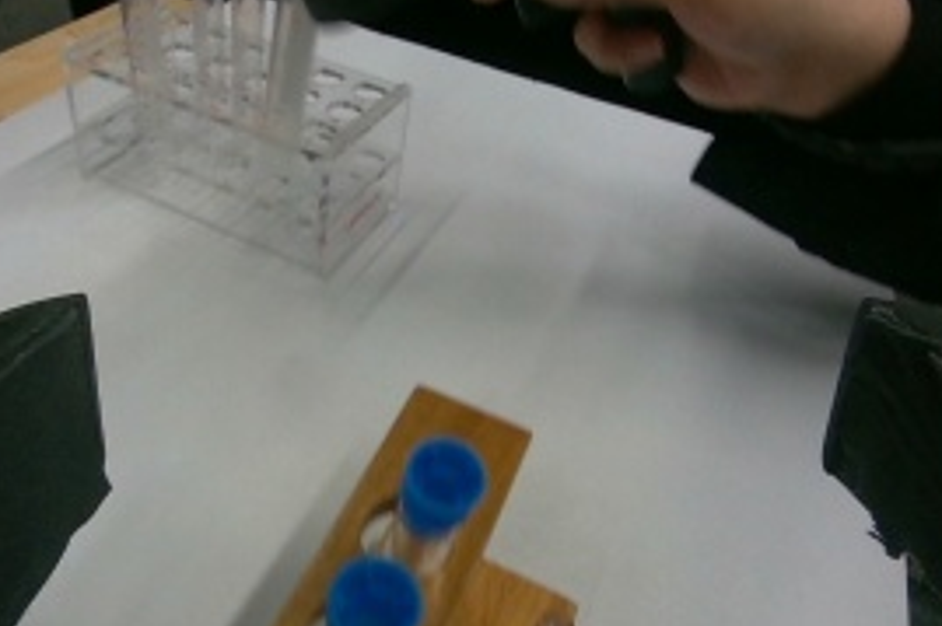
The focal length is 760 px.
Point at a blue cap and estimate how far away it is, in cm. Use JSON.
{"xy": [372, 610], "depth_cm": 12.9}
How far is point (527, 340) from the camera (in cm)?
35.7
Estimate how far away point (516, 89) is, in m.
0.545
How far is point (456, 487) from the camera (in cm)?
15.1
